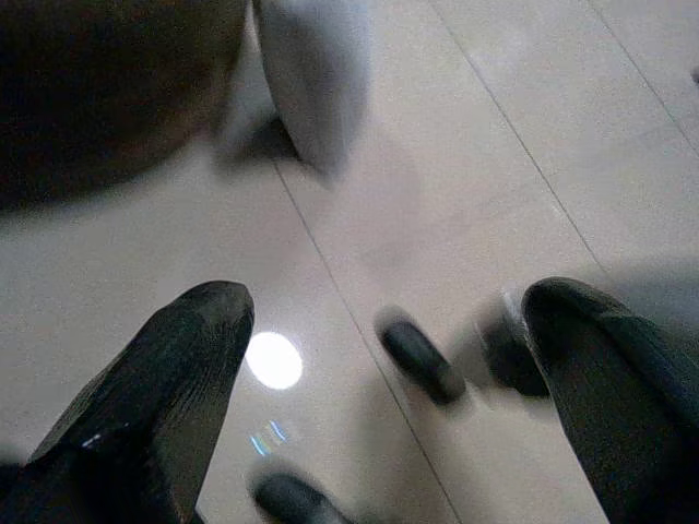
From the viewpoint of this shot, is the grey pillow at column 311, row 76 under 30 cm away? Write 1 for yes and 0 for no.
0
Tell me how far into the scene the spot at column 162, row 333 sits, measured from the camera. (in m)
0.072 m
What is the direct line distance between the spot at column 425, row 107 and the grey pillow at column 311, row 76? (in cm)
41.3 cm
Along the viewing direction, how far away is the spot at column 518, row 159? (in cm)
99.7 cm
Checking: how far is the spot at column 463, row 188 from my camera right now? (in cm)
92.4 cm
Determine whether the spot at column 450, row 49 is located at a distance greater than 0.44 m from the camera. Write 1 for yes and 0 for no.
1
